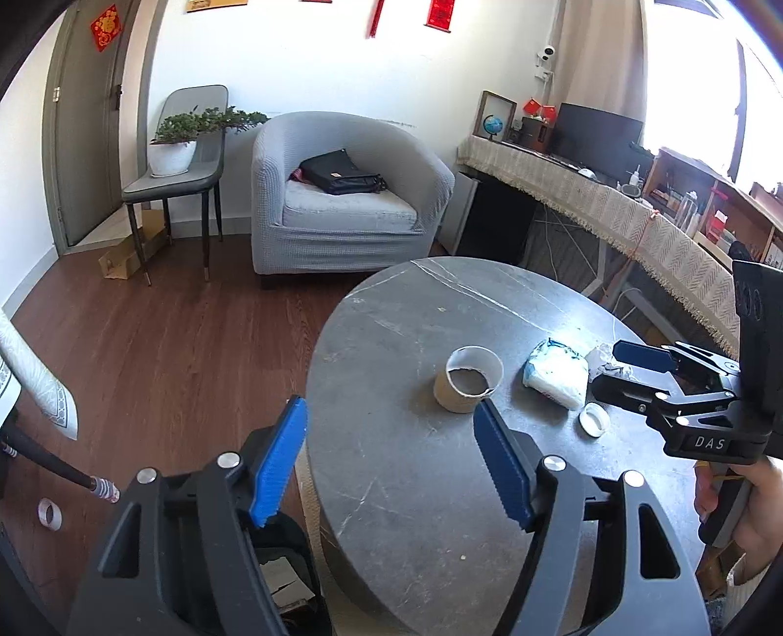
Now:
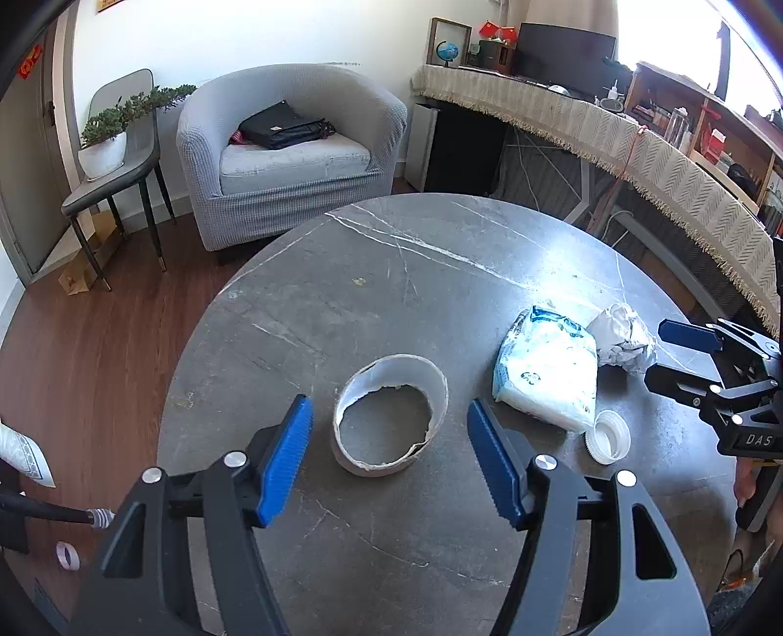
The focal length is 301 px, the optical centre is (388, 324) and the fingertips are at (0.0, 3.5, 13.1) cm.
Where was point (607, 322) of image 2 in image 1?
[596, 353]
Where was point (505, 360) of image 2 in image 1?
[532, 361]
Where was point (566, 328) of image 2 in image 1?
[569, 352]
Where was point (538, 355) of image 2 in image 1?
[551, 362]
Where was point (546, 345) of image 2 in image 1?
[556, 358]
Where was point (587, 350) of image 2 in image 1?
[582, 367]
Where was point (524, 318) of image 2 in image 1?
[543, 344]
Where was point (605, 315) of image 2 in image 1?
[595, 349]
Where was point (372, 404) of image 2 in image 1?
[456, 376]
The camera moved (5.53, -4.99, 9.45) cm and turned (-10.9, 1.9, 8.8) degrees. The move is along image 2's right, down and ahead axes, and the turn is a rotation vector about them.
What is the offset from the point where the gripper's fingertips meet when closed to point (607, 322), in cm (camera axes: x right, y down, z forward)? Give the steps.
Same point in image 1: (596, 353)
Lens distortion: significant, but it mostly cancels in the depth
Corrected for the turn = (596, 353) rotated by (10.9, -1.9, -8.8) degrees = (581, 265)
Parallax in y = 265 - 322 = -57 px
Pixels from centre = 265 - 324 = -59 px
Depth = (focal length * move down - pixels from centre * move ahead) / parallax = (301 * (-4.99) - (-59) * 9.45) / (-57) = (-1501.99 - (-557.55)) / (-57) = -944.44 / (-57) = 16.6 cm
Right of the camera ~ 14.9 cm
Down from the camera ~ -0.1 cm
From the fingertips = (right, down, depth) - fingertips = (14.9, -0.1, 16.6) - (0.0, 3.5, 13.1) = (14.9, -3.6, 3.5) cm
Between the fingers? no
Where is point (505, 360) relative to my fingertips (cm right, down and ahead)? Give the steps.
Same point in image 1: (532, 361)
Lens distortion: small
Corrected for the turn = (532, 361) rotated by (10.9, -1.9, -8.8) degrees = (520, 282)
Parallax in y = 282 - 360 = -78 px
Pixels from centre = 282 - 324 = -42 px
Depth = (focal length * move down - pixels from centre * move ahead) / parallax = (301 * (-4.99) - (-42) * 9.45) / (-78) = (-1501.99 - (-396.9)) / (-78) = -1105.09 / (-78) = 14.2 cm
Right of the camera ~ 5.8 cm
Down from the camera ~ 1.8 cm
From the fingertips = (right, down, depth) - fingertips = (5.8, 1.8, 14.2) - (0.0, 3.5, 13.1) = (5.8, -1.7, 1.1) cm
Between the fingers? no
